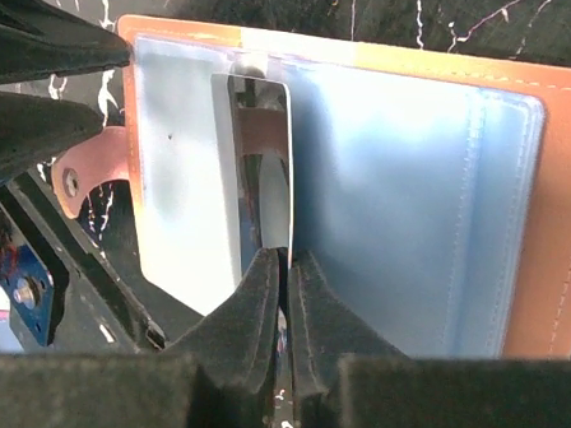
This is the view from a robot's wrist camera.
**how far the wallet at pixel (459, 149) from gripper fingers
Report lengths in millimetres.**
It's 56 mm.

